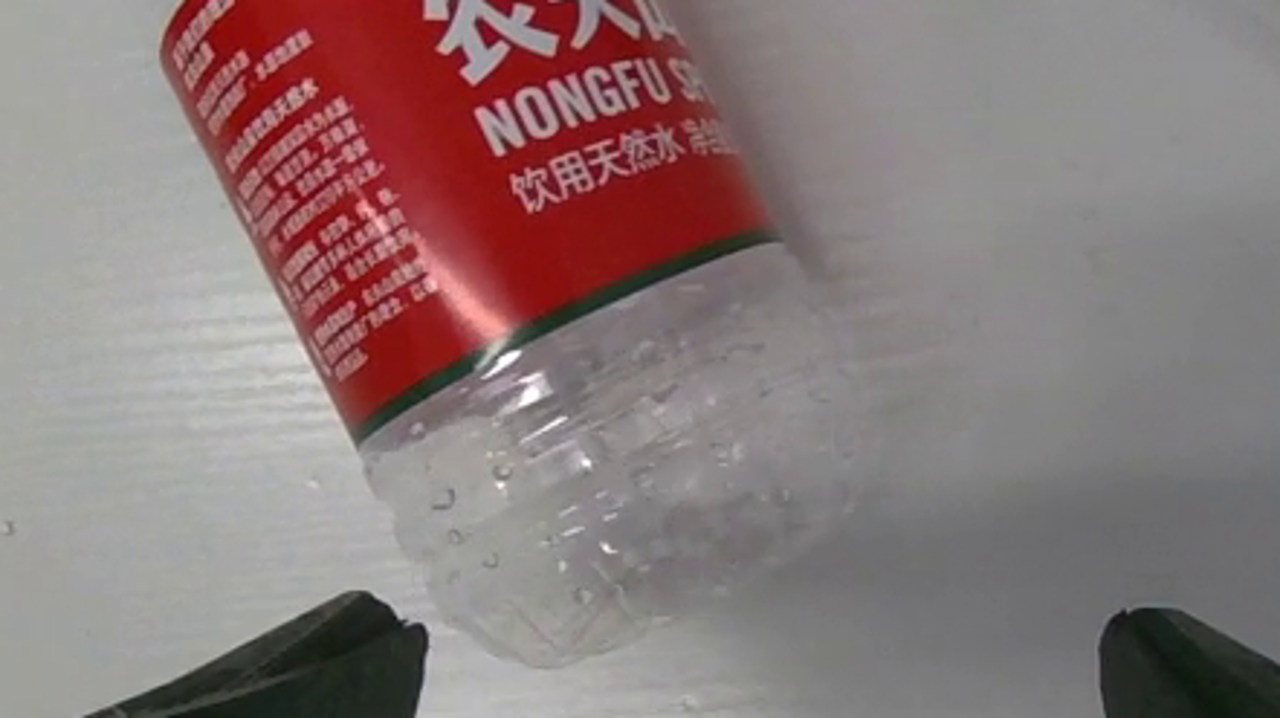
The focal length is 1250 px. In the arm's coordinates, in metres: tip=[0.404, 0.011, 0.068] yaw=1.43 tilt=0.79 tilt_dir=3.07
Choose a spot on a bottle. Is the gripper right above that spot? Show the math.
Bottle: at (438, 85)
Where the gripper would land: (784, 555)
Error right in the picture: about -0.035 m
Error up in the picture: about 0.062 m
Picture right, in the arm's axes = (cos(yaw), sin(yaw)) = (cos(1.43), sin(1.43)) = (0.140, 0.990)
Picture up, in the arm's axes = (-sin(yaw), cos(yaw)) = (-0.990, 0.140)
Move = error right * picture right + error up * picture up = -0.035 * (0.140, 0.990) + 0.062 * (-0.990, 0.140) = (-0.066, -0.026) m
Target = tip + move = (0.404, 0.011) + (-0.066, -0.026) = (0.338, -0.015) m
Length of the move = sqrt((-0.066)^2 + (-0.026)^2) = 0.071 m
Lined up (within 0.02 m)? 0.071 >= 0.02, so no
